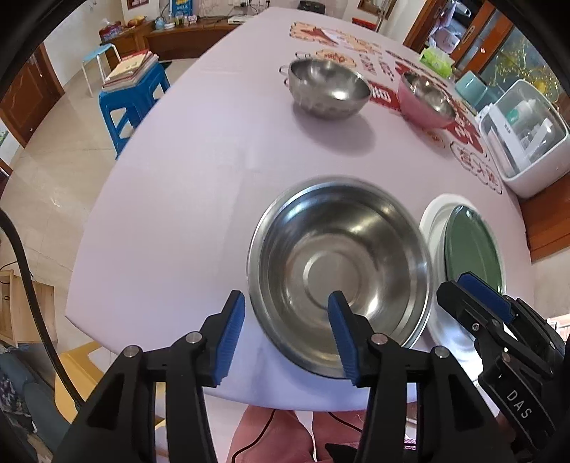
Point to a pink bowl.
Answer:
[425,101]

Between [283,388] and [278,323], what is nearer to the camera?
[278,323]

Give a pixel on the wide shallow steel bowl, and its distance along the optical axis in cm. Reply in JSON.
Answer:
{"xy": [338, 270], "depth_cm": 19.7}

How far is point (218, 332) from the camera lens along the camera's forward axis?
0.268ft

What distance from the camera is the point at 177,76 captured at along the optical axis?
50.23 inches

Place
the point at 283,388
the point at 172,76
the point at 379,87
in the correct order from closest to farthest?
the point at 283,388 < the point at 379,87 < the point at 172,76

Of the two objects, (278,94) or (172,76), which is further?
(172,76)

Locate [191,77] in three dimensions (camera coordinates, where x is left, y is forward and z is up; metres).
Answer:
(0.152, 0.260, 0.270)

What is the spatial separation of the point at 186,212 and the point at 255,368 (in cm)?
15.4

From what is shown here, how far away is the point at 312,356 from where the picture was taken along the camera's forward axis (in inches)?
4.93

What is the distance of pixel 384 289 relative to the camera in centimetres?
18.6

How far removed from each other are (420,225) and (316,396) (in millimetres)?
206

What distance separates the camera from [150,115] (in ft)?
0.738

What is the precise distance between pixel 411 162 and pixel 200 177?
28.0cm

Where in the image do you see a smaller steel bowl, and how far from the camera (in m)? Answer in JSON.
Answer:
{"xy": [328, 87], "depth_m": 0.242}

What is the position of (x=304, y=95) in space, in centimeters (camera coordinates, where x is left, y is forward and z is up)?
(-2.3, 21.3, 16.9)

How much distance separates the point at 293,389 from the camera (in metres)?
0.160

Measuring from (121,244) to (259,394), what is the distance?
0.624 ft

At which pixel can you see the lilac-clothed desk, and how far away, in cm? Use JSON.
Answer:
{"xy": [171, 199], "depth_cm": 19.5}

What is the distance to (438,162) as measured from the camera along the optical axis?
0.282 m

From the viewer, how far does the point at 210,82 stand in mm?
258
